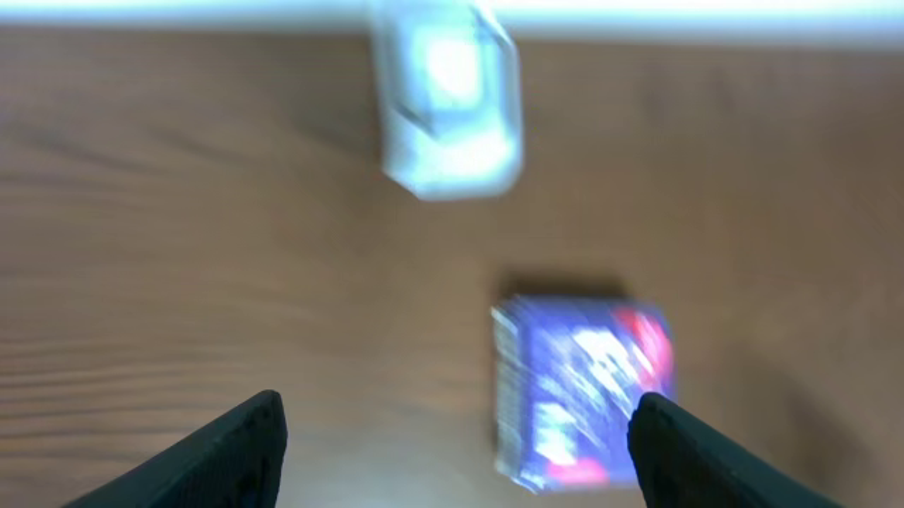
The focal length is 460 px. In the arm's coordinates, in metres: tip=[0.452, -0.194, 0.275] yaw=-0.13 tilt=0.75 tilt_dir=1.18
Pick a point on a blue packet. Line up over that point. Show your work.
Blue packet: at (582, 346)
Where the gripper would land: (371, 387)
Gap right in the picture ≈ 0.152 m
Gap up in the picture ≈ 0.031 m
Picture right, in the arm's axes = (cos(yaw), sin(yaw)) = (cos(-0.13), sin(-0.13)) = (0.992, -0.130)
Picture up, in the arm's axes = (-sin(yaw), cos(yaw)) = (0.130, 0.992)
Move = gap right × picture right + gap up × picture up = 0.152 × (0.992, -0.130) + 0.031 × (0.130, 0.992) = (0.155, 0.011) m
Goal = tip + move = (0.452, -0.194) + (0.155, 0.011) = (0.607, -0.183) m
Length of the move = √(0.155² + 0.011²) = 0.155 m
Lined up already (within 0.02 m)? 0.155 ≥ 0.02, so no
